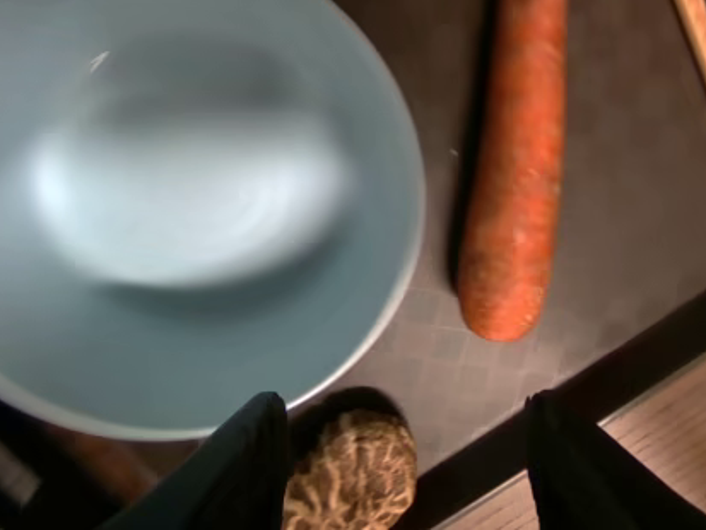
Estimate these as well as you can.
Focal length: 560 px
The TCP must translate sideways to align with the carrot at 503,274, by 1.1 in to the right.
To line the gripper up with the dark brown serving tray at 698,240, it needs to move 4.2 in to the right.
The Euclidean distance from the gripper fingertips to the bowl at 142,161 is 4.7 in.
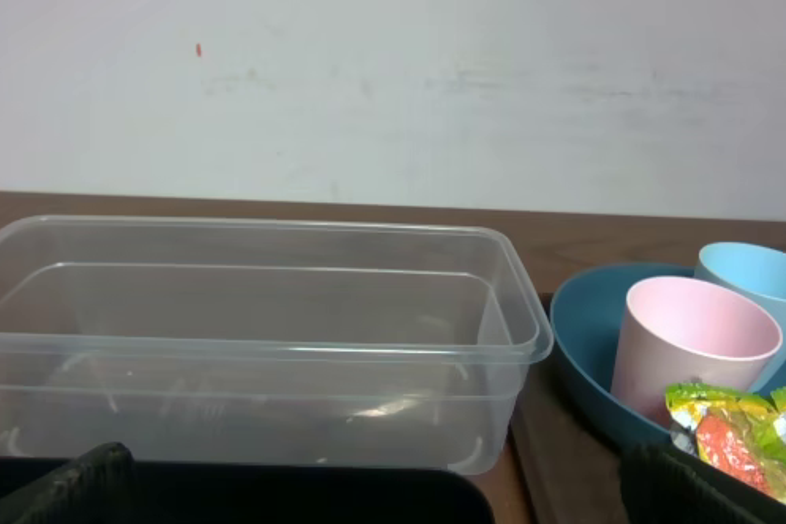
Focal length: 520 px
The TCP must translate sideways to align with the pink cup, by 7.3 in to the right.
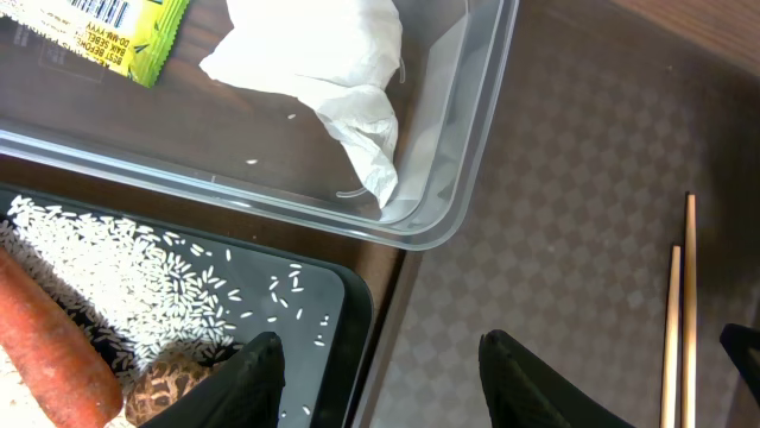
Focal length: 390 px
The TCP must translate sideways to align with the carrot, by 5.8 in to the left.
